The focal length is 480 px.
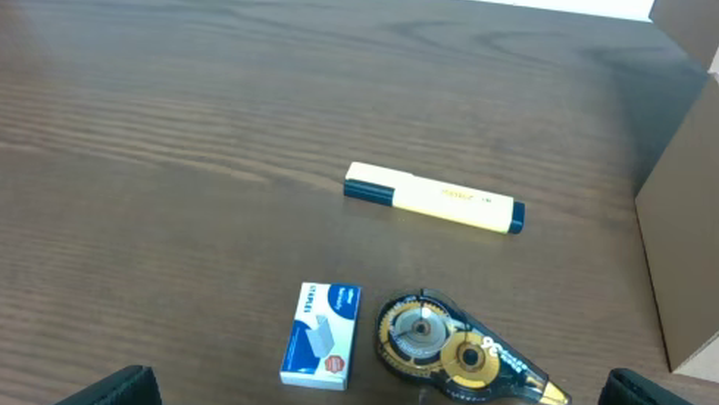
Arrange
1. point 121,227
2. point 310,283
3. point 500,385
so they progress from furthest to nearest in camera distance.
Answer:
1. point 121,227
2. point 310,283
3. point 500,385

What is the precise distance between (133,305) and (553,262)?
24.1cm

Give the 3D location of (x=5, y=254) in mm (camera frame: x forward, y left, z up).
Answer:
(274, 201, -29)

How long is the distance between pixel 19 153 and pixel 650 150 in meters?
0.465

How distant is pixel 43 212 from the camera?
29.8cm

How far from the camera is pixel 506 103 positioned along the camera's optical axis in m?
0.408

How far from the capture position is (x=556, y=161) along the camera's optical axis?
1.164 feet

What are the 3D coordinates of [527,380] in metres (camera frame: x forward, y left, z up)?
(0.218, -0.079, -0.084)

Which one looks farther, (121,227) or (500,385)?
(121,227)

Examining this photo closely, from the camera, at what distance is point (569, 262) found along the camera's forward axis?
0.285m

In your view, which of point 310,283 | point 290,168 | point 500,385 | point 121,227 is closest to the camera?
point 500,385

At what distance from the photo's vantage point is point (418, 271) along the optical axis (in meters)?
0.276

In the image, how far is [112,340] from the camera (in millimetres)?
239

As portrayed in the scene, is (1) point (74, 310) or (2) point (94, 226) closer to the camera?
(1) point (74, 310)

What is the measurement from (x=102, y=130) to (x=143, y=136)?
0.103ft

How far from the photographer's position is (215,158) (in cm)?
34.2

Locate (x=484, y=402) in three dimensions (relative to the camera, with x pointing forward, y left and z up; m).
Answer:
(0.220, -0.059, -0.095)

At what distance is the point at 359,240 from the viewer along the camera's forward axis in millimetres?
292

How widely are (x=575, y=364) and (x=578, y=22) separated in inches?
16.90

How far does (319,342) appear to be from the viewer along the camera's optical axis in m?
0.226

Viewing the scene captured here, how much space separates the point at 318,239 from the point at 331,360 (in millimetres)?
89

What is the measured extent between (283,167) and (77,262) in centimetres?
13.8

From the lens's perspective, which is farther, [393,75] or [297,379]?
[393,75]
